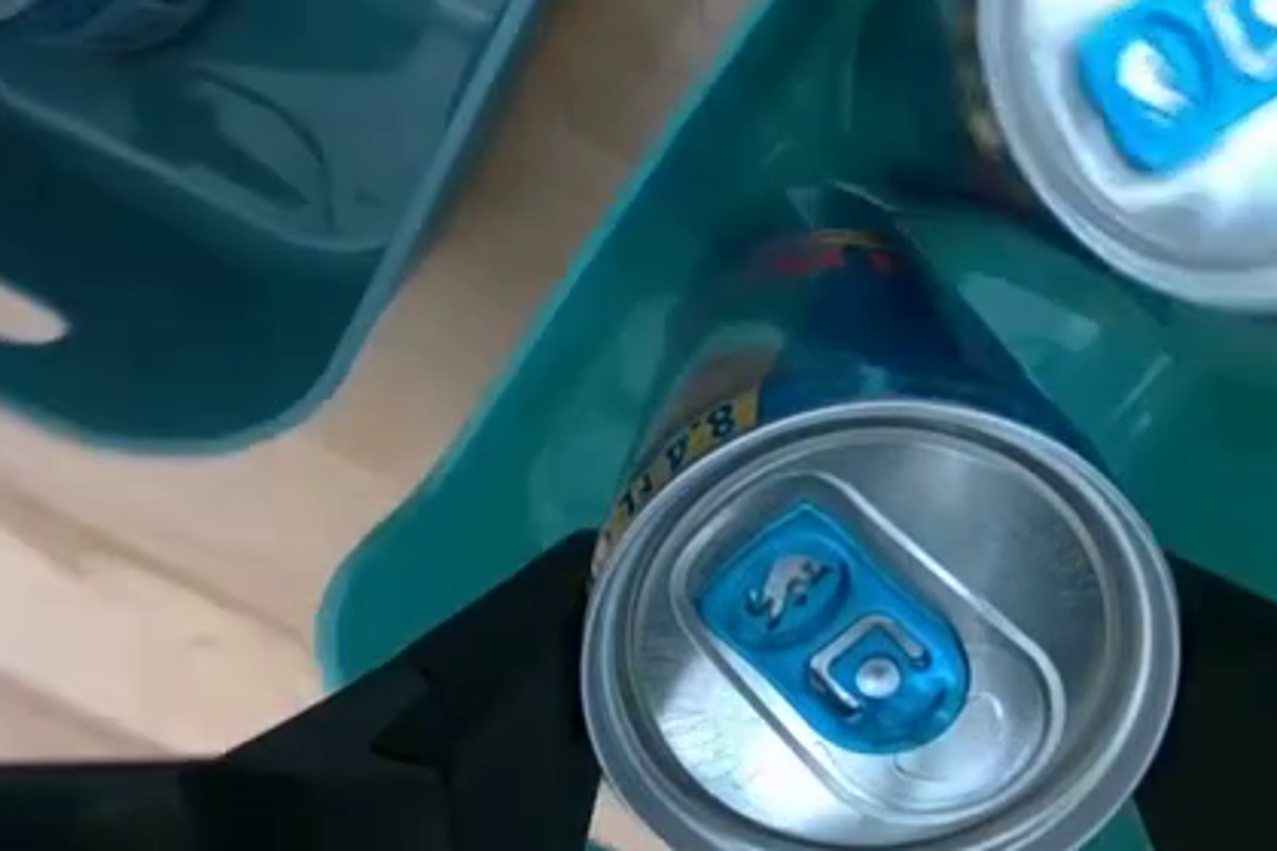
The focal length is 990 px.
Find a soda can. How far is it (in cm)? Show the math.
Position in the image: (879, 660)
Opposite edges: (635, 809), (1051, 419)
Apparent span = sqrt((1051 - 635)^2 + (809 - 419)^2) = 570 px
Actual span ≈ 4.7 cm
Depth = focal length * actual span / apparent span = 990 * 4.7 / 570 = 8.2 cm
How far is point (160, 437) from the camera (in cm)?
15.1
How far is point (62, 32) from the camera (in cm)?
17.1
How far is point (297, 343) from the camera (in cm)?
18.4
